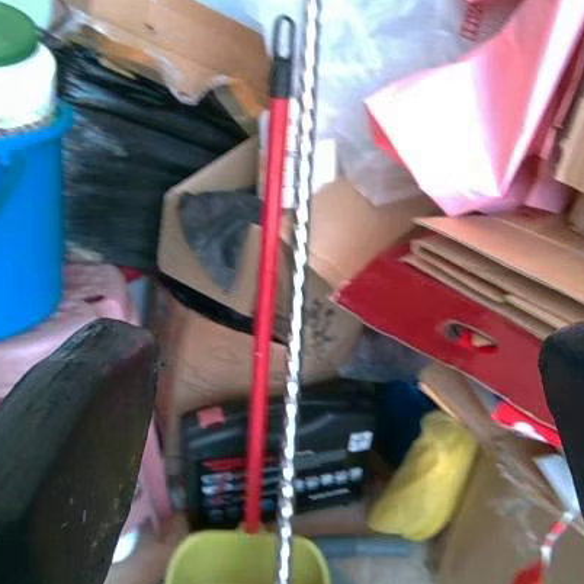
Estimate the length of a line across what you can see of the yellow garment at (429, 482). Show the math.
Actual size ≈ 9.3 cm
Edges: (401, 466), (457, 499)
Size in pixels = √((457 - 401)² + (499 - 466)²) = 65 px
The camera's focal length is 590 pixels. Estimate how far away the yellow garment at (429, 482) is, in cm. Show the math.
Distance = focal length × actual size / size in pixels = 590 × 9.3 / 65 = 84.4 cm
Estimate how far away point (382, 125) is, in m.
0.614
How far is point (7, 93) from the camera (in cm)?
57.8
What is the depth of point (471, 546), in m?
0.840
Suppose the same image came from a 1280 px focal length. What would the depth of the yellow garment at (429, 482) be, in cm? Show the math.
Distance = focal length × actual size / size in pixels = 1280 × 9.3 / 65 = 183.1 cm
